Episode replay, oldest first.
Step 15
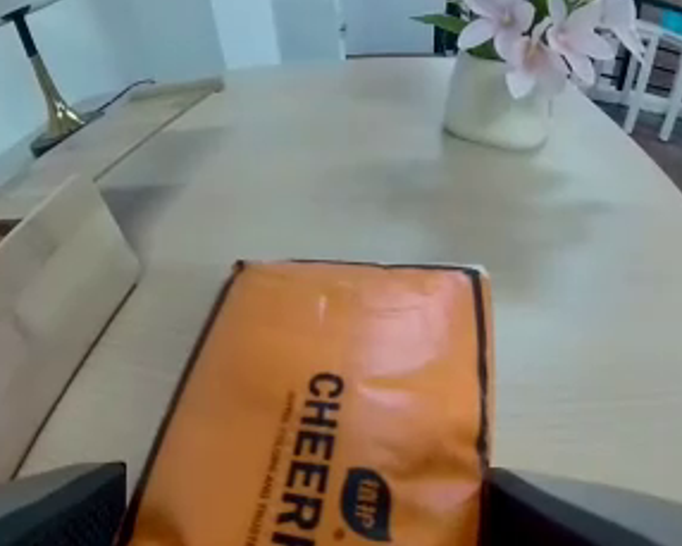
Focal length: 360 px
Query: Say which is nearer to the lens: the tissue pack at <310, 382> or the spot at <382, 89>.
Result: the tissue pack at <310, 382>
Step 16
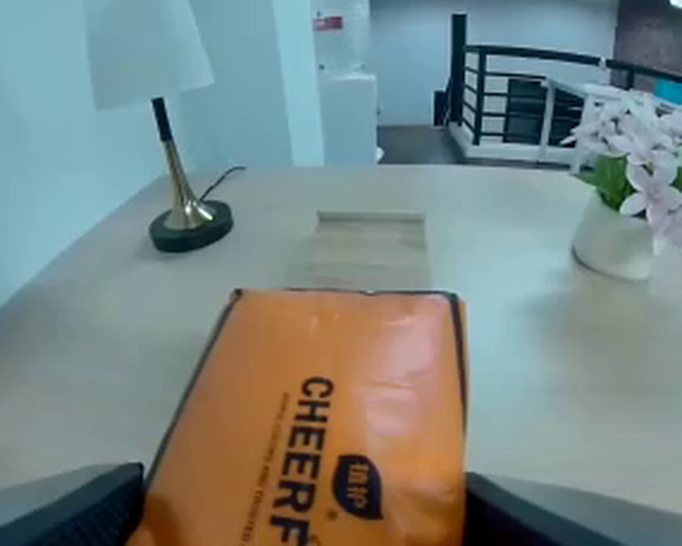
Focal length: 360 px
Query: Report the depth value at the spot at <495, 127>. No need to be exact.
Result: 3644 mm
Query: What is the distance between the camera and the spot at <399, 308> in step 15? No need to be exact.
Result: 105 mm
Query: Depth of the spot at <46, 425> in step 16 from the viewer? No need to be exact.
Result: 247 mm
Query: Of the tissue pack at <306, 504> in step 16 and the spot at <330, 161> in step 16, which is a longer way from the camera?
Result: the spot at <330, 161> in step 16
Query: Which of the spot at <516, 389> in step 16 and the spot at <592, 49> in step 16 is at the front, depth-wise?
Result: the spot at <516, 389> in step 16
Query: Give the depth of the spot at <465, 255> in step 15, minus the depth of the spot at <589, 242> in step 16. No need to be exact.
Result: -182 mm
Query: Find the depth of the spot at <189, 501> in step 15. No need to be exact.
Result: 74 mm
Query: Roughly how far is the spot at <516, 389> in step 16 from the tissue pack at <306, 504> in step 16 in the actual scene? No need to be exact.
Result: 255 mm
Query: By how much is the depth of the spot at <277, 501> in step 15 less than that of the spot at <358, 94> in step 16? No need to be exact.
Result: 1438 mm
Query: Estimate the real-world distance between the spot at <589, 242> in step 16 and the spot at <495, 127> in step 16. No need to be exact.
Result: 3832 mm
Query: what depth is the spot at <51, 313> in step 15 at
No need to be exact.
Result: 145 mm
